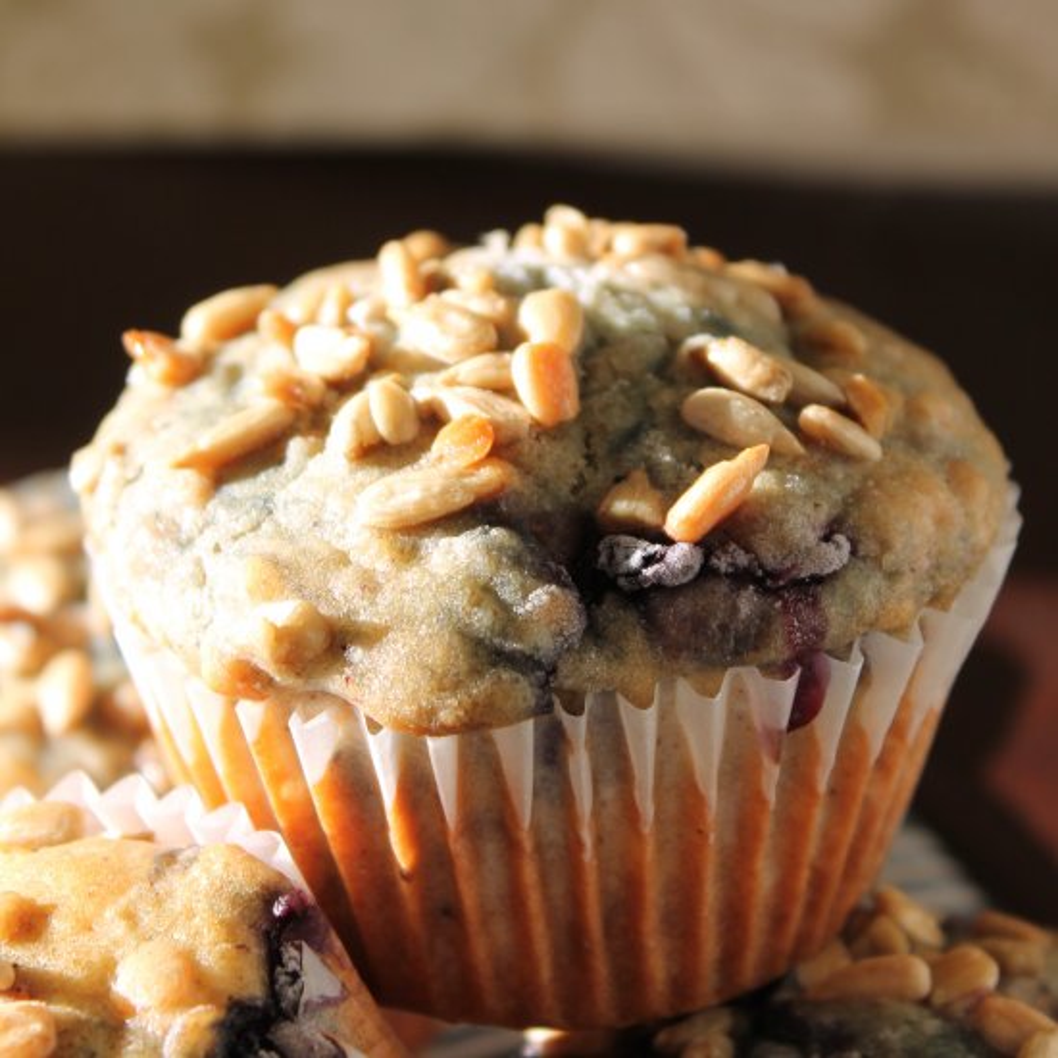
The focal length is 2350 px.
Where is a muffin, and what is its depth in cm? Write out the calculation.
Position in the image: (551, 601)
Edges: (74, 478), (943, 693)
Size in the image = sqrt((943 - 74)**2 + (693 - 478)**2) = 895 px
True size ~ 6.7 cm
Distance = focal length * true size / size in the image = 2350 * 6.7 / 895 = 17.6 cm
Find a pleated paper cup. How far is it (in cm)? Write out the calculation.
Position in the image: (585, 822)
Edges: (208, 799), (908, 799)
Size in the image = 908 - 208 = 700 px
True size ~ 5.4 cm
Distance = focal length * true size / size in the image = 2350 * 5.4 / 700 = 18.1 cm
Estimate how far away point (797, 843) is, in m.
0.186
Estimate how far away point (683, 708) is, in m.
0.170
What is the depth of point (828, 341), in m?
0.188
